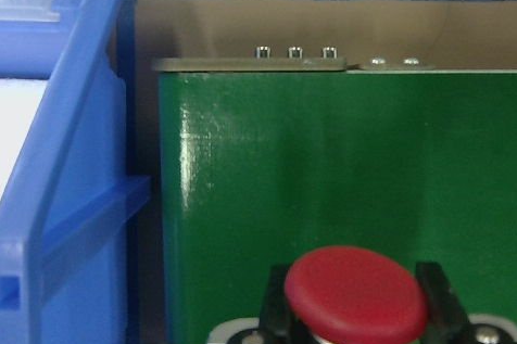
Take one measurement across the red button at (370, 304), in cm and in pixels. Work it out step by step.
Physical size ≈ 3.8 cm
Opposite edges: (289, 272), (424, 326)
Size in pixels = √((424 − 289)² + (326 − 272)²) = 145 px
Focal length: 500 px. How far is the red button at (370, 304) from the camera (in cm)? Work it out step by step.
Depth = focal length × physical size ÷ size in pixels = 500 × 3.8 ÷ 145 = 13.1 cm
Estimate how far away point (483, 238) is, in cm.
21.8
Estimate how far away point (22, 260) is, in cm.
13.7
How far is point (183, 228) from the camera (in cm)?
20.8
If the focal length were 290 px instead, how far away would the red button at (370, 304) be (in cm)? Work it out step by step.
Depth = focal length × physical size ÷ size in pixels = 290 × 3.8 ÷ 145 = 7.6 cm
